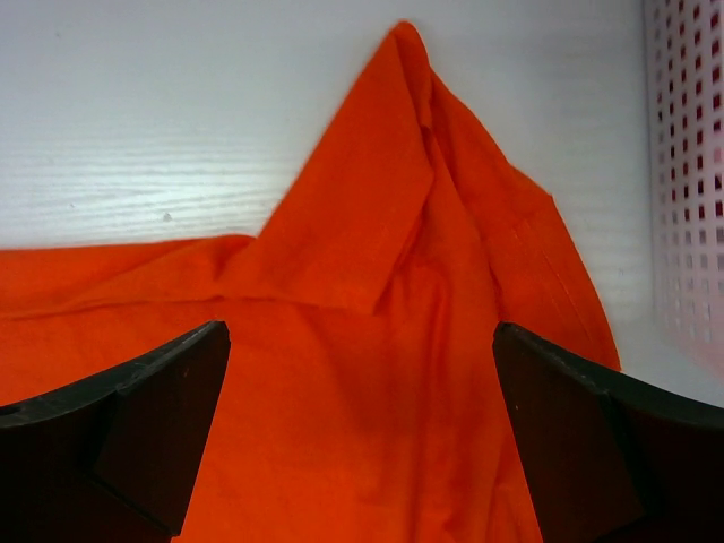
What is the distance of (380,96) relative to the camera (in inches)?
9.21

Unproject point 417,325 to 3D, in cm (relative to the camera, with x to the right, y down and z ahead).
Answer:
(3.3, 3.1, 24.6)

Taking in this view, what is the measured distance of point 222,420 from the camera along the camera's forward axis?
0.247 m

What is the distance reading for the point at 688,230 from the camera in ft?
0.702

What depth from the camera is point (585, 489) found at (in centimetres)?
8.6

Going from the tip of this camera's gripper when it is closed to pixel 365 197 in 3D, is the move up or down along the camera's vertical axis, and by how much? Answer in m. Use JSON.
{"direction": "up", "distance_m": 0.059}

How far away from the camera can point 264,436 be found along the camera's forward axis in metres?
0.247

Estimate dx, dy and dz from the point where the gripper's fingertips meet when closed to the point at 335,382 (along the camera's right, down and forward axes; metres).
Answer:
(-0.013, 0.042, 0.097)

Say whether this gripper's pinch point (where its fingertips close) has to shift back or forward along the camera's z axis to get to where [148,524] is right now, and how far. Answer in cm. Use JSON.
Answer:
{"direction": "back", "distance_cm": 5.3}

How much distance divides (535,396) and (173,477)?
0.300 ft

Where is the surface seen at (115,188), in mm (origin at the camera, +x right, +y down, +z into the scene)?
(-134, -45, 245)

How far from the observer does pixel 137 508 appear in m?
0.091

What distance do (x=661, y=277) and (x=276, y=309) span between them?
210mm

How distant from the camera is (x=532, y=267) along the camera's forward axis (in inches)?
9.66

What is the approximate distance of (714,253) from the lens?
0.197 meters

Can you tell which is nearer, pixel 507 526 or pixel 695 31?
pixel 695 31

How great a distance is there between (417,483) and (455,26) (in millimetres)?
254

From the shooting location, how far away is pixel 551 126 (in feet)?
0.808

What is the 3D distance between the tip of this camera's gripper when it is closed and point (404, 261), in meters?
0.103

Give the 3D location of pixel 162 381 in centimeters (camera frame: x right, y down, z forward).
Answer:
(-4.5, 2.6, 10.2)

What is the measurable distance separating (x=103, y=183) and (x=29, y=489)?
0.722 ft

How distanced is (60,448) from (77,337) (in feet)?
0.676

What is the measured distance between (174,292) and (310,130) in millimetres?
116
